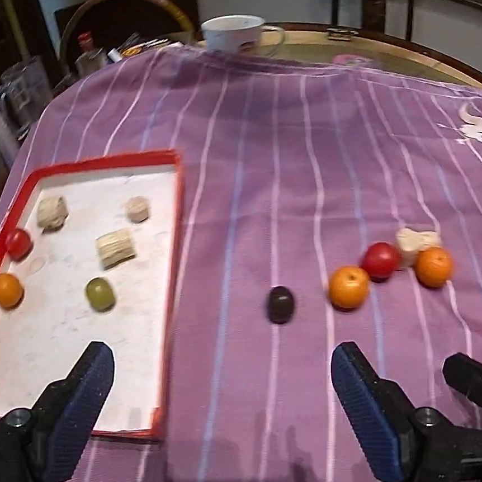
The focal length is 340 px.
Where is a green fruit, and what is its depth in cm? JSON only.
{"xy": [100, 294], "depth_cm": 27.8}
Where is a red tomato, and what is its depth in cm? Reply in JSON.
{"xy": [381, 260], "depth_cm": 27.1}
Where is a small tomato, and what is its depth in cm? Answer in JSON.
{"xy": [18, 244], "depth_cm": 32.4}
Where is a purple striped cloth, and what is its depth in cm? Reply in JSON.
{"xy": [280, 168], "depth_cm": 38.0}
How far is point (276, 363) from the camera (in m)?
0.250
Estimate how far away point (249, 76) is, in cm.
52.0
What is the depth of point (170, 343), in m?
0.266
